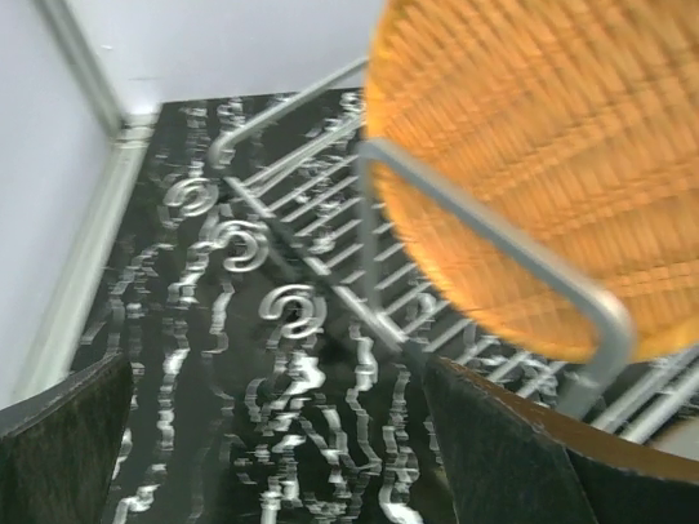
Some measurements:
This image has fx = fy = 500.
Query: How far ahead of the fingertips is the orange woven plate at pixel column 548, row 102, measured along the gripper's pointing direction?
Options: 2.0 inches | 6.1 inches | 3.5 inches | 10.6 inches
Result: 3.5 inches
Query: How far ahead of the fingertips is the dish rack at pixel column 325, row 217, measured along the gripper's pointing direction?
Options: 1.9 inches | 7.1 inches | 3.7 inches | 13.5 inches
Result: 13.5 inches
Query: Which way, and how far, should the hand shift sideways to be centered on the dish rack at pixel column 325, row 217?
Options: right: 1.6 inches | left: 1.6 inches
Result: right: 1.6 inches
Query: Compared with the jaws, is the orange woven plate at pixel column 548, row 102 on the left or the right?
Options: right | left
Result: right
